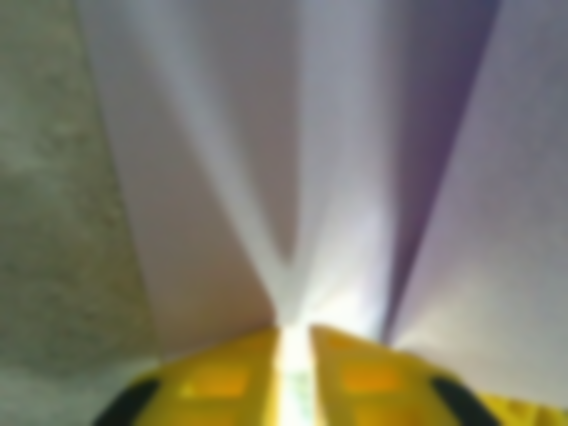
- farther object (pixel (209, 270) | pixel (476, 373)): pixel (476, 373)
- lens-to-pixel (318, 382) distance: 6.4 centimeters
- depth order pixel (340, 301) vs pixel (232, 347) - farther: pixel (340, 301)
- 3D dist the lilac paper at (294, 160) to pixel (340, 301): 6.1 centimeters
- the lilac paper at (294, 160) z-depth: 6.0 centimeters
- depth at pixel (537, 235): 7.0 centimeters
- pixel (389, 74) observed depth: 6.3 centimeters
